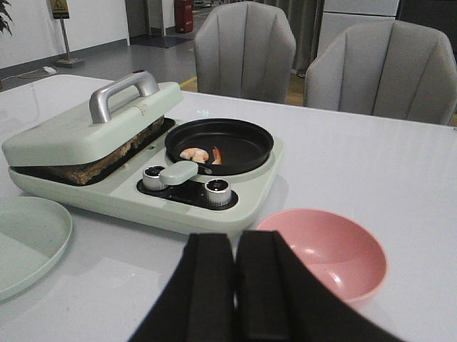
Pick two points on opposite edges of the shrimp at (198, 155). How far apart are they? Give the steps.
Actual size ≈ 4.1 cm
Edges: (182, 151), (209, 158)
Apparent size = √((209 − 182)² + (158 − 151)²) = 28 px
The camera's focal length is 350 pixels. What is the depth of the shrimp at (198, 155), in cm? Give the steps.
Depth = focal length × actual size / apparent size = 350 × 4.1 / 28 = 51.2 cm
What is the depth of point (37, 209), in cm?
47.5
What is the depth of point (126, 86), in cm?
48.0
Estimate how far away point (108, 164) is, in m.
0.479
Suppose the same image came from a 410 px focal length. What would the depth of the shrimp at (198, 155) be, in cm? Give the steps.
Depth = focal length × actual size / apparent size = 410 × 4.1 / 28 = 60.0 cm
